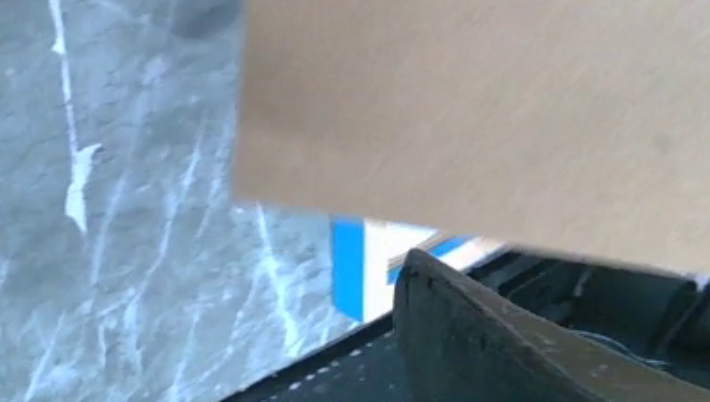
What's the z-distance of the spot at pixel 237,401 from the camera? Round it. Around 0.36 meters
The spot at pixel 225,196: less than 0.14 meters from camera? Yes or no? No
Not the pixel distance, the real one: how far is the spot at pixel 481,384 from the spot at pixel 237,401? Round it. Around 0.27 meters
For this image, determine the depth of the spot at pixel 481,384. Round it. Around 0.11 meters
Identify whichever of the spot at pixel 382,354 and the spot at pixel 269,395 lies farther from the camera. The spot at pixel 382,354
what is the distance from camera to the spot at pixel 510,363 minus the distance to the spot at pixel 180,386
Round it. Around -0.22 meters
